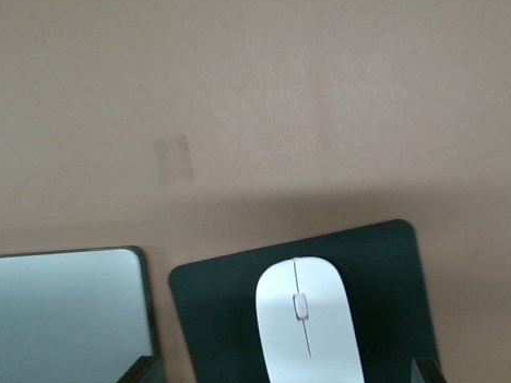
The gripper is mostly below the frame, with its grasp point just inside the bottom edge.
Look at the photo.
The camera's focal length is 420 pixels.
Ignoring left-right and up-down, how far ahead of the fingers along the tool axis is the mouse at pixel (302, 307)?
Moving straight along its axis, the tool tip reaches the level of the mouse after 102 mm.
